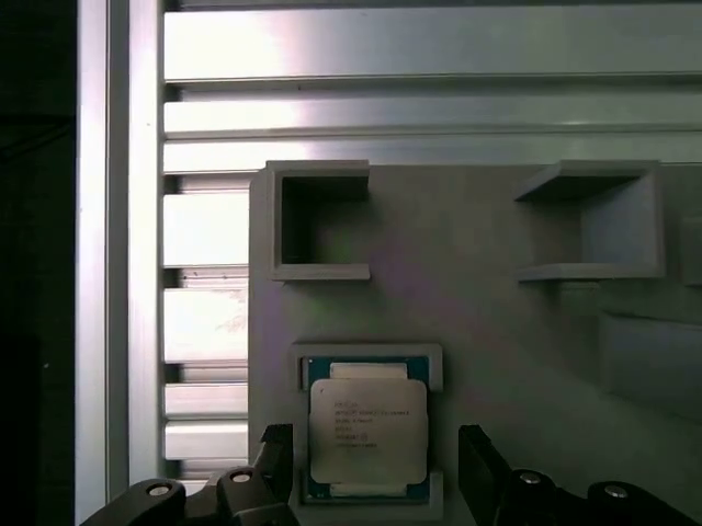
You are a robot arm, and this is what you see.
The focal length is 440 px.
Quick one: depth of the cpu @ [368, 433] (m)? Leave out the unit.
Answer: 0.158
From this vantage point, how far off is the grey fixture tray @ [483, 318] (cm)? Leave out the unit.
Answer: 17.5
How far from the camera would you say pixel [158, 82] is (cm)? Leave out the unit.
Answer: 18.7
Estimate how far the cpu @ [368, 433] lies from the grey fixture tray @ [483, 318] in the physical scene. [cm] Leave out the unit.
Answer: 6.4
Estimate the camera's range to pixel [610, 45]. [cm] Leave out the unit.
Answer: 18.6
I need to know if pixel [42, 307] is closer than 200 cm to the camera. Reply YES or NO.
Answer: YES
